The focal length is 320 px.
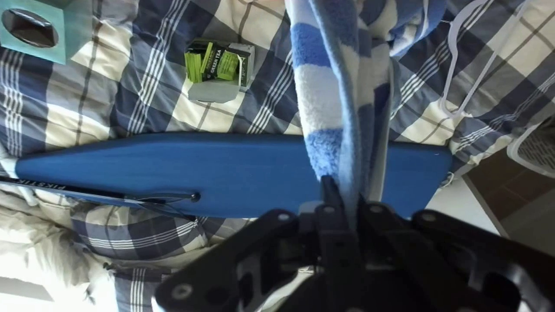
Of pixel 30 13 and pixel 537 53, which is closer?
pixel 30 13

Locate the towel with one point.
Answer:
(321, 91)

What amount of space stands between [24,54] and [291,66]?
0.622 metres

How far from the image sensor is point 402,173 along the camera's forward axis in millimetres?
1049

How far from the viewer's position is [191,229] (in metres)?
1.147

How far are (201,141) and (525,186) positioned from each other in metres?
1.733

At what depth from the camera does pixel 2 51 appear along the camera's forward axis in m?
0.731

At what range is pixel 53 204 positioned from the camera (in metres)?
1.063

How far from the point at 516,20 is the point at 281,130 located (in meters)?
0.613

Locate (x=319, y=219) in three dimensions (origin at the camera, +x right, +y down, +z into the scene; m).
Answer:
(0.015, 0.023, 0.121)

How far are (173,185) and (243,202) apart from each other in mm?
243

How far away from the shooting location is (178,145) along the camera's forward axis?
921 millimetres

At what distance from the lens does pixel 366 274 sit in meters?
0.087

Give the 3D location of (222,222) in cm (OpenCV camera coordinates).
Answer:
(-21.3, 23.5, 117.5)

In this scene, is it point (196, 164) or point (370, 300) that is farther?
point (196, 164)

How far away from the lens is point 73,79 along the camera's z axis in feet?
2.578

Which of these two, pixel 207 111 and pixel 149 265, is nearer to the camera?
pixel 207 111

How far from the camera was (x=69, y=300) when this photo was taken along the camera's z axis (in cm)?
115.4
